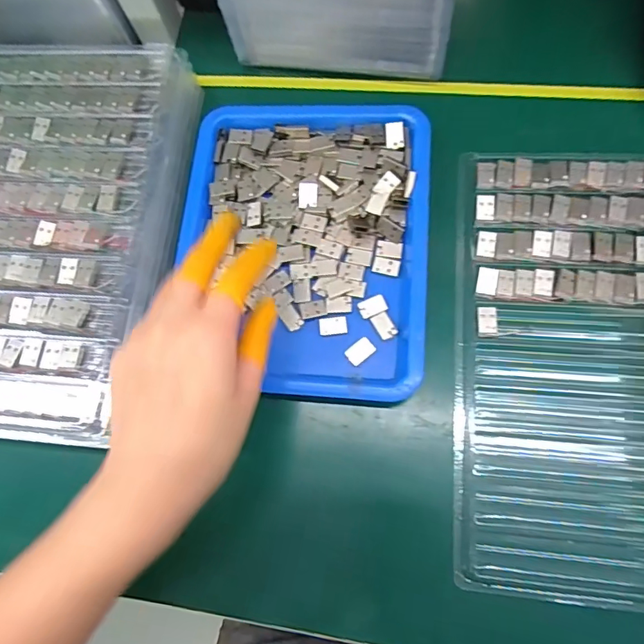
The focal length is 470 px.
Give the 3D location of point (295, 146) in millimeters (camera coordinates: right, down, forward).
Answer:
(-20, -132, 354)

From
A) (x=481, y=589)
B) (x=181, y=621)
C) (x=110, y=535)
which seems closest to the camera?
(x=110, y=535)

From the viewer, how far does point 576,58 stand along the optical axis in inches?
17.24

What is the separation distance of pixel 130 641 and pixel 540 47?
1263 millimetres

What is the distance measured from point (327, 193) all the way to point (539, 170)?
15.4 cm

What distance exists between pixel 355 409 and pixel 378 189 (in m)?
0.16

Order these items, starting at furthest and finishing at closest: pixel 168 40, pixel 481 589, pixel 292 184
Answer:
pixel 168 40, pixel 292 184, pixel 481 589

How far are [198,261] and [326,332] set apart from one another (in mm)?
105

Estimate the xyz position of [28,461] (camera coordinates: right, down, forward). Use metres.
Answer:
(-0.238, 0.113, 0.381)

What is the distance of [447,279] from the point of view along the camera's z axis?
0.33 metres

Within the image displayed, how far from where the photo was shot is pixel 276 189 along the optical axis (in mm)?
353

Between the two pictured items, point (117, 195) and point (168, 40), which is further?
point (168, 40)

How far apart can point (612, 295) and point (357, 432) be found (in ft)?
0.63

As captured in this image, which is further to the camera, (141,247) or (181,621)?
(181,621)

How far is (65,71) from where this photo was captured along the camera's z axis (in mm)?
362

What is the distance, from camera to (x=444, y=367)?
1.039ft

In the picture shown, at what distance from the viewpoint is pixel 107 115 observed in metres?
0.35

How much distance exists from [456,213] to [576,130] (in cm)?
11.7

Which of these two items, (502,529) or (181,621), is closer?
(502,529)

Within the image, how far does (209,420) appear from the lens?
0.22m

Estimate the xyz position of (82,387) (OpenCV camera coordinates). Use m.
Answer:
(-0.149, 0.041, 0.291)

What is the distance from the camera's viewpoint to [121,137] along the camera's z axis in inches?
13.46

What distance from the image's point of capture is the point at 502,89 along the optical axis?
1.215 feet
